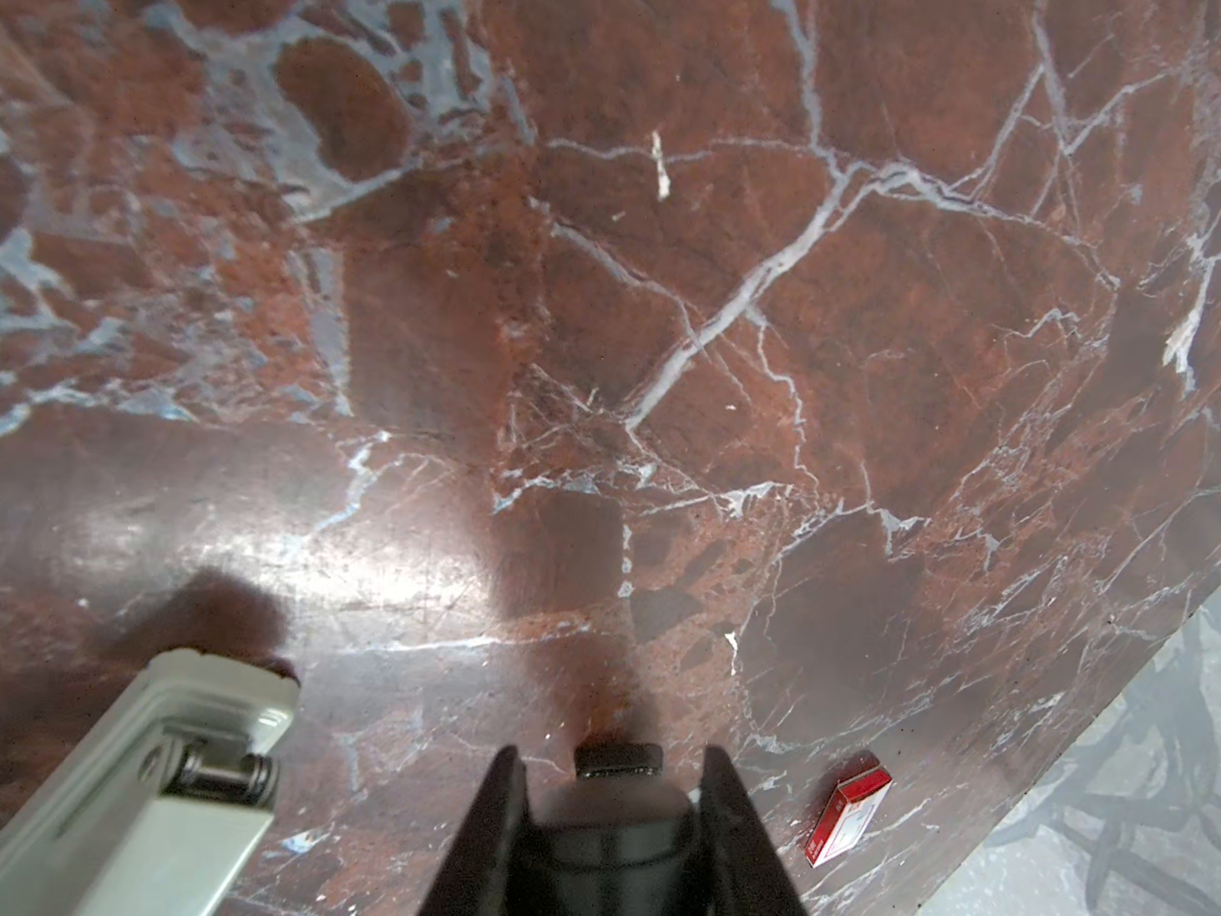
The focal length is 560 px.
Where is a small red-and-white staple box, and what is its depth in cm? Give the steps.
Pixel: (858, 794)
Endpoints: (821, 863), (875, 763)
Size in pixels = √((875 − 821)² + (863 − 763)²) = 114 px
Actual size ≈ 7.4 cm
Distance = focal length × actual size ÷ size in pixels = 560 × 7.4 ÷ 114 = 36.4 cm
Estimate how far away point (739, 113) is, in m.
0.12
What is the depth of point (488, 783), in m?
0.09
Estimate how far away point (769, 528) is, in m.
0.19
